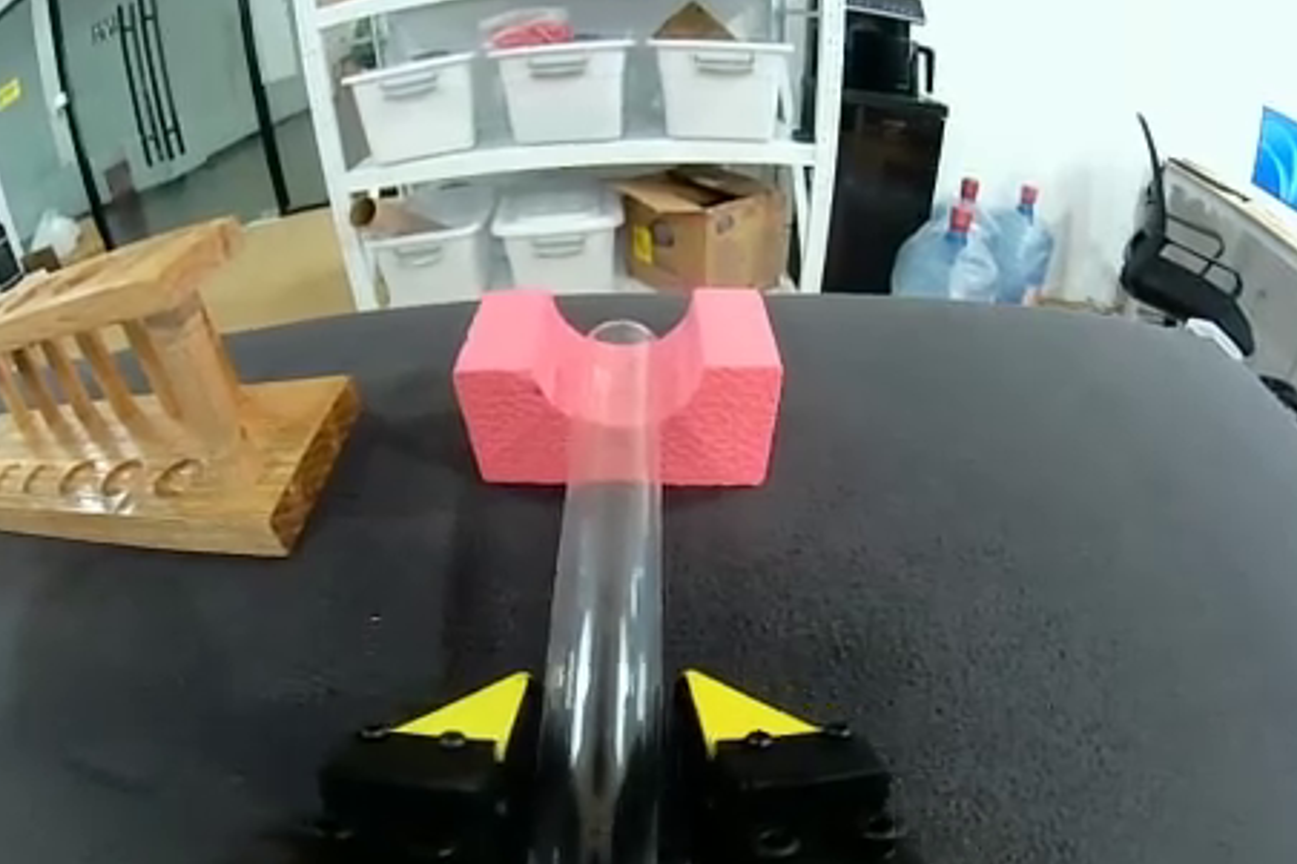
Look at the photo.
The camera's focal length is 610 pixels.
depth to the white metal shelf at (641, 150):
1191 millimetres
